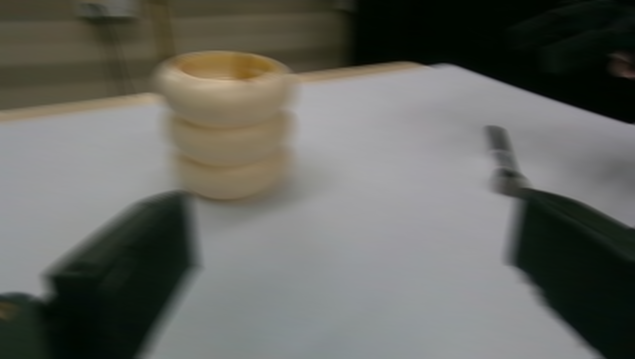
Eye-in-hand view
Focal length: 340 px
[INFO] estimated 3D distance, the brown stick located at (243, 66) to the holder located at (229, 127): 43 millimetres
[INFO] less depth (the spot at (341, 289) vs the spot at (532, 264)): The spot at (532, 264)
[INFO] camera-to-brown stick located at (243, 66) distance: 223 millimetres
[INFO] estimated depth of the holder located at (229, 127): 238 millimetres
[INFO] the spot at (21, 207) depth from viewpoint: 252 millimetres
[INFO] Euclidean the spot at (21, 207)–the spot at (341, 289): 245 millimetres
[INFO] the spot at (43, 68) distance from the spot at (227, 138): 1331 millimetres
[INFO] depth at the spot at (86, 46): 1215 millimetres
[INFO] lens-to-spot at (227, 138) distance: 243 millimetres
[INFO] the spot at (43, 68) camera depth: 1169 millimetres
